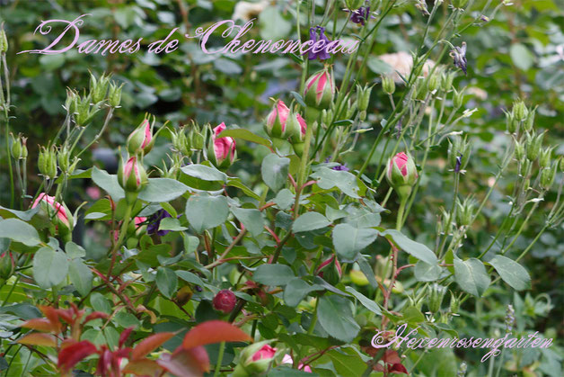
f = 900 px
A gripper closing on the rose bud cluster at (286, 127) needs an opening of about 28 mm.
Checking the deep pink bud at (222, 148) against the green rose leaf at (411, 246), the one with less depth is the green rose leaf.
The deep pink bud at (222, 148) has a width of 22 mm.
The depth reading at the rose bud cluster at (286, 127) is 669 mm.
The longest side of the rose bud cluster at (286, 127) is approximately 42 mm.
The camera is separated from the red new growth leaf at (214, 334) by 505 mm.
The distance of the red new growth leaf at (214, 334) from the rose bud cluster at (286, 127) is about 212 mm.
